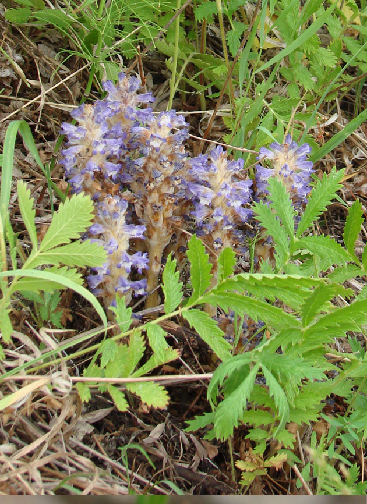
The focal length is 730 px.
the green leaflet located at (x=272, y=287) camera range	17.6 inches
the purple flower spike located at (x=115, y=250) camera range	19.5 inches
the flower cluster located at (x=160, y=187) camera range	21.0 inches
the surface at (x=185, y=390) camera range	21.8 inches
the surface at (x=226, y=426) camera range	16.8 inches
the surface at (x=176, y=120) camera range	20.8 inches
